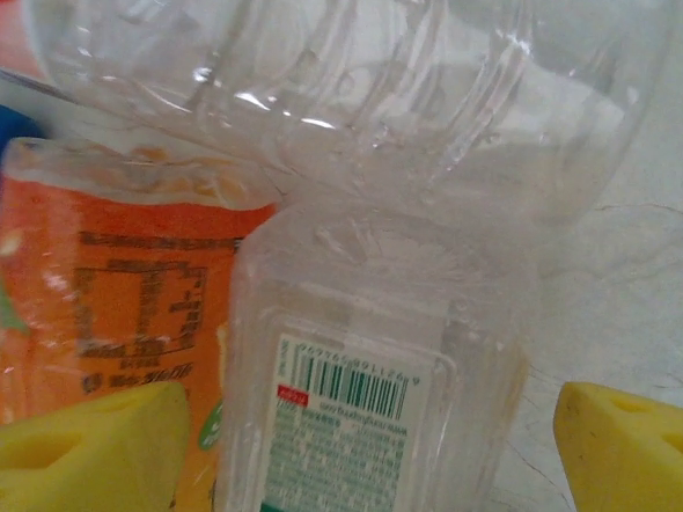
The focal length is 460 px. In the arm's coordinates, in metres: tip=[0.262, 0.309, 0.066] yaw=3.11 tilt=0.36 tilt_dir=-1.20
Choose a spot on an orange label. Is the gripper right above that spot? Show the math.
Orange label: at (117, 286)
Going straight down, the gripper lands at: (372, 407)
Error right in the image ≈ -0.050 m
Error up in the image ≈ 0.025 m
Image right, in the arm's axes = (cos(yaw), sin(yaw)) = (cos(3.11), sin(3.11)) = (-1.000, 0.032)
Image up, in the arm's axes = (-sin(yaw), cos(yaw)) = (-0.032, -1.000)
Move = error right × image right + error up × image up = -0.050 × (-1.000, 0.032) + 0.025 × (-0.032, -1.000) = (0.049, -0.027) m
Goal = tip + move = (0.262, 0.309) + (0.049, -0.027) = (0.311, 0.282) m
Distance to move = √(0.049² + (-0.027)²) = 0.056 m
Lined up (within 0.02 m)? 0.056 ≥ 0.02, so no
